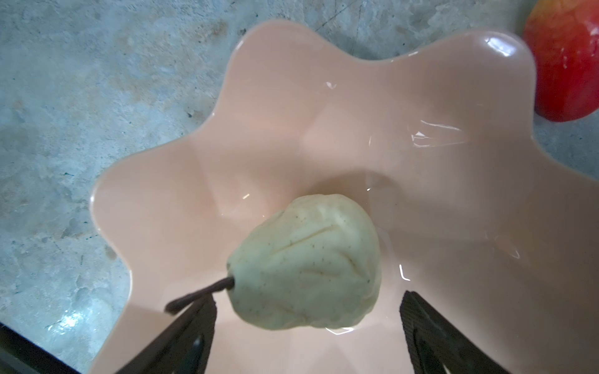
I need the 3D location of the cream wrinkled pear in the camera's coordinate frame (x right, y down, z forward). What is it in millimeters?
(0, 29, 82)
